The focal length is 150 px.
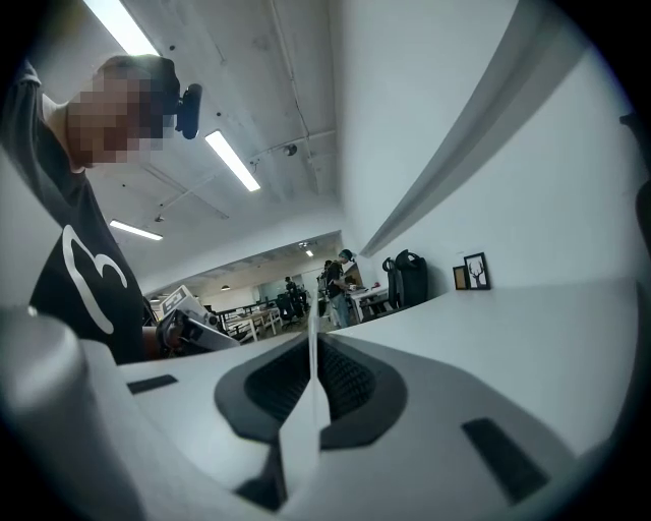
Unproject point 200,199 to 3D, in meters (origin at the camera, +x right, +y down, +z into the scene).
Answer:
(-2.503, -1.268, 2.631)

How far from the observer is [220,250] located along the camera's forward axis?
11.252 feet

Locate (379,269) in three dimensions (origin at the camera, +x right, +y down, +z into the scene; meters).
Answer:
(0.987, 0.142, 2.502)

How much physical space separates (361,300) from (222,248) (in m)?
3.385

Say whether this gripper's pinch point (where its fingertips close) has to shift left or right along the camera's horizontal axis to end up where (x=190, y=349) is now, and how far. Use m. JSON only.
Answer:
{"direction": "left", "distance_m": 0.176}

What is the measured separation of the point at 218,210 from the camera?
3135mm

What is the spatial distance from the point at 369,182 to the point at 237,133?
187.3 cm

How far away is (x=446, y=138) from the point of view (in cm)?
44.1

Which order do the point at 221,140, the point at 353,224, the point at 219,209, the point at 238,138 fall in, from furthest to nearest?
1. the point at 219,209
2. the point at 353,224
3. the point at 238,138
4. the point at 221,140

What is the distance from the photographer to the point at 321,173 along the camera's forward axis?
106.31 inches

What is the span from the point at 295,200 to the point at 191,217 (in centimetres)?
263.6

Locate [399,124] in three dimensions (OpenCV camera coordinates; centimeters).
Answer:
(45.3, -78.9, 66.8)

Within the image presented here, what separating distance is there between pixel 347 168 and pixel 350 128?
2.173 ft

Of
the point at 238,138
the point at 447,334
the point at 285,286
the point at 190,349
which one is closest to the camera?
the point at 190,349

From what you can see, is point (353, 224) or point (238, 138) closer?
point (238, 138)

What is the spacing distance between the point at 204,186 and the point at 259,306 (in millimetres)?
3425

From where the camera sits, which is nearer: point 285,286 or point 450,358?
point 450,358

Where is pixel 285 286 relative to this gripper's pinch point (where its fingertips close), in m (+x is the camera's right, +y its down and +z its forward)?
(-1.042, 0.702, 4.338)

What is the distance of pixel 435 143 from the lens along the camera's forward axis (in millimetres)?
501

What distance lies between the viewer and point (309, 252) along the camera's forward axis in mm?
4458

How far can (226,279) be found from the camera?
4.498 m

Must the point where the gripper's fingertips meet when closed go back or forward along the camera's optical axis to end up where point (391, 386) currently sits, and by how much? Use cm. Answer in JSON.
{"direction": "back", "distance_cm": 5.1}

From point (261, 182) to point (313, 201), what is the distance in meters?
1.195

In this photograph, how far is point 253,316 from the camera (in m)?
3.352

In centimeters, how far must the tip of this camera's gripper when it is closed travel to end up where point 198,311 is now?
24.0

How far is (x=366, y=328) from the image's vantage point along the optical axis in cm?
78.1

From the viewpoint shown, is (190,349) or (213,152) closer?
(190,349)
